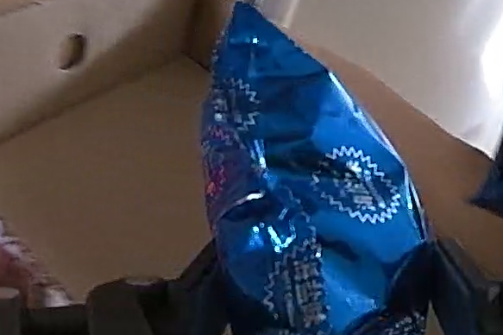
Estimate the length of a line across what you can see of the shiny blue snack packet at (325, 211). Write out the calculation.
Real size ≈ 4.5 cm
Edges: (215, 234), (415, 193)
Size in the image = √((415 - 215)² + (234 - 193)²) = 204 px
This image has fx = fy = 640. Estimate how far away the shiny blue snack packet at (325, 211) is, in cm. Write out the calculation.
Depth = focal length × real size / size in the image = 640 × 4.5 / 204 = 14.1 cm
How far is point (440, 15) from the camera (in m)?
0.644
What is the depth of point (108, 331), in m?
0.084
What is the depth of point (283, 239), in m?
0.124
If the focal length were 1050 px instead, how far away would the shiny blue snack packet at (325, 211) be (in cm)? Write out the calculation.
Depth = focal length × real size / size in the image = 1050 × 4.5 / 204 = 23.2 cm
